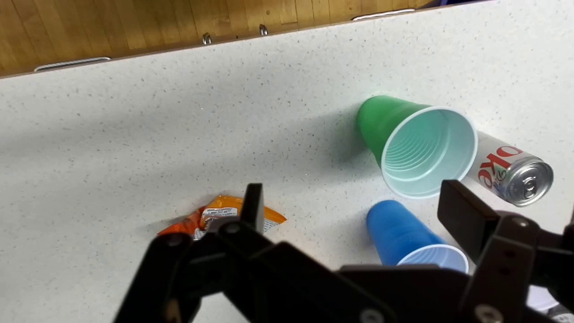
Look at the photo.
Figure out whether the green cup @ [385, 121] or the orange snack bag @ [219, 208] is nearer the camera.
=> The green cup.
